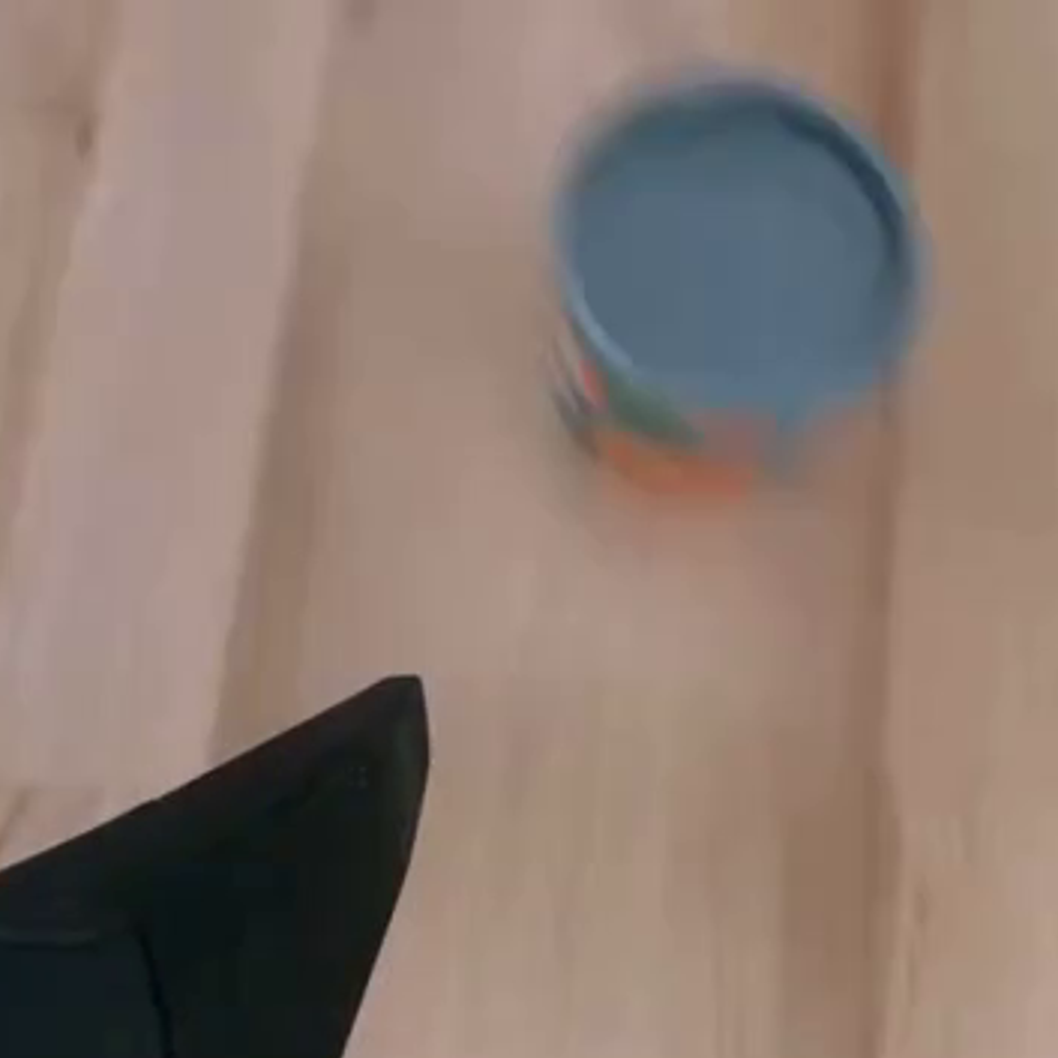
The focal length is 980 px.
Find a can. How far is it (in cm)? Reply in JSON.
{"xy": [729, 283], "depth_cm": 16.9}
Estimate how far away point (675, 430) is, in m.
0.17
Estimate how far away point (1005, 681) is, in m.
0.22
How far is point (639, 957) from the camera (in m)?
0.20
